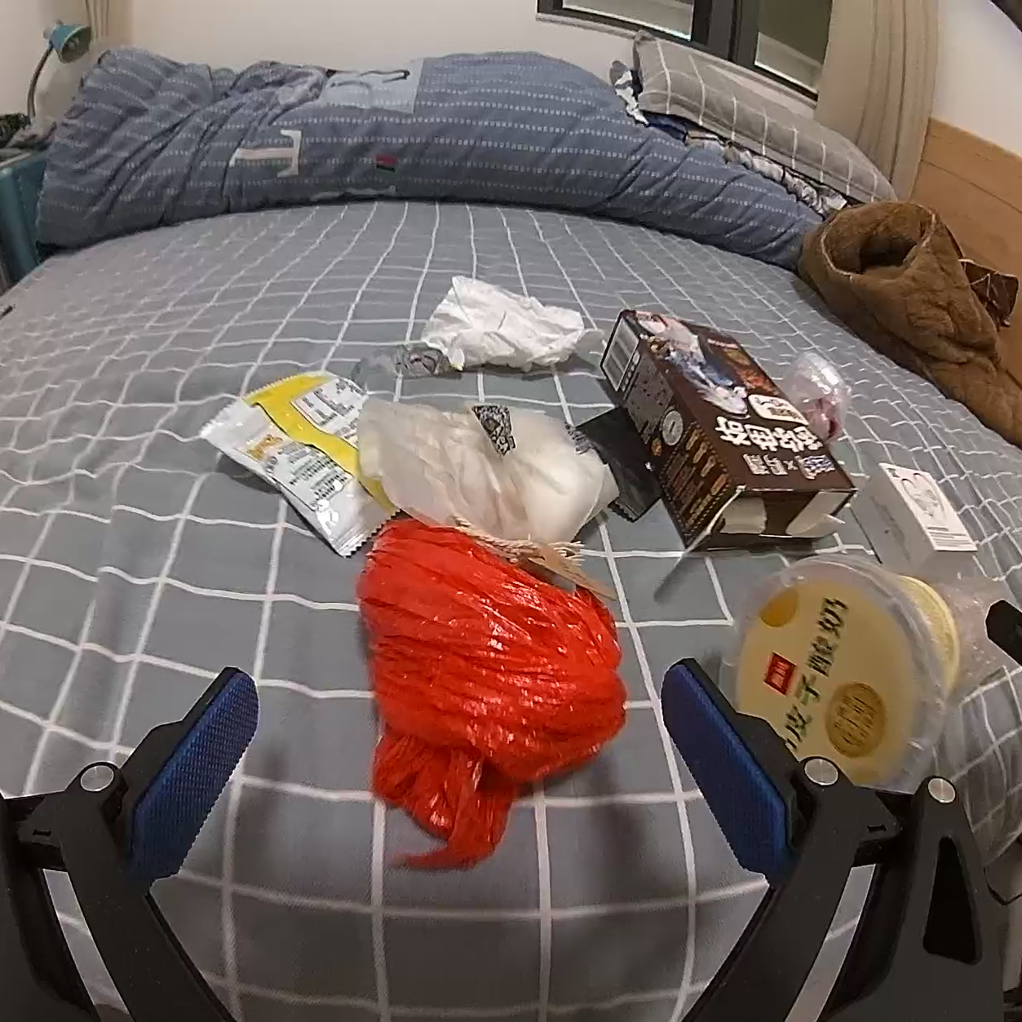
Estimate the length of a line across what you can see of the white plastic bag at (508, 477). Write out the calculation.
True size ≈ 10.6 cm
Opposite edges: (358, 418), (598, 512)
Apparent size = sqrt((598 - 358)^2 + (512 - 418)^2) = 258 px
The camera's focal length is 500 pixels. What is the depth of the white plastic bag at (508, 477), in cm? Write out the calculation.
Depth = focal length * true size / apparent size = 500 * 10.6 / 258 = 20.5 cm
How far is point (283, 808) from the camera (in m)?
0.134
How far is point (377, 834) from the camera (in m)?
0.132
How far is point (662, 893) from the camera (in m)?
0.118
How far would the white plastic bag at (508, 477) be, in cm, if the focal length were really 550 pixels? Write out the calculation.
Depth = focal length * true size / apparent size = 550 * 10.6 / 258 = 22.6 cm
